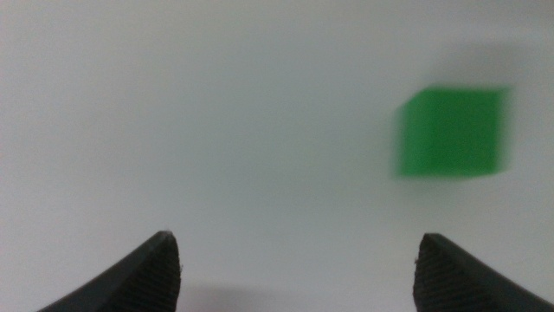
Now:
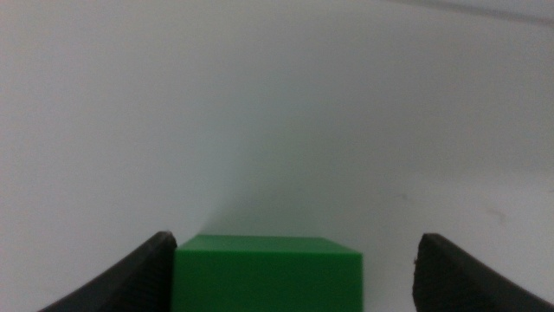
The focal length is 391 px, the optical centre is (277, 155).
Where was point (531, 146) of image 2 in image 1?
out of view
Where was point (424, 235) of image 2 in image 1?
on the gripper
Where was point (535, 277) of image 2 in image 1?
out of view
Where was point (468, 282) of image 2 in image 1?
on the gripper
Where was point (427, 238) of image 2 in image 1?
on the gripper
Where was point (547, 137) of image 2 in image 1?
out of view
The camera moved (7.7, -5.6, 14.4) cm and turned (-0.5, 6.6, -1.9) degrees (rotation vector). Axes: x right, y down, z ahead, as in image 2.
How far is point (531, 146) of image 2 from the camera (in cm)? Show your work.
Same point in image 1: out of view, so can't triangulate
Depth ≈ 17.9 cm
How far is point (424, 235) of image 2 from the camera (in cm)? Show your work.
Same point in image 1: it moves with the camera, so can't triangulate
Depth ≈ 11.7 cm
